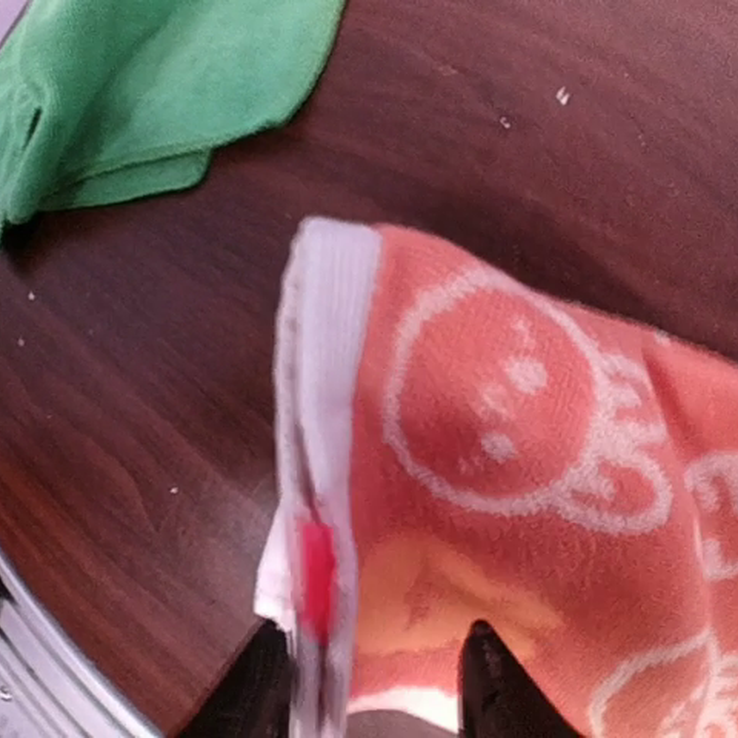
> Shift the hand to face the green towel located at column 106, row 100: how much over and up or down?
Left: 0.114 m / up: 0.117 m.
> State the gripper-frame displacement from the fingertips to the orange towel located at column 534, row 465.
Right: 0.034 m / up: 0.024 m / forward: 0.027 m.
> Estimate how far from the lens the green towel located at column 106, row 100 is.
About 0.186 m.
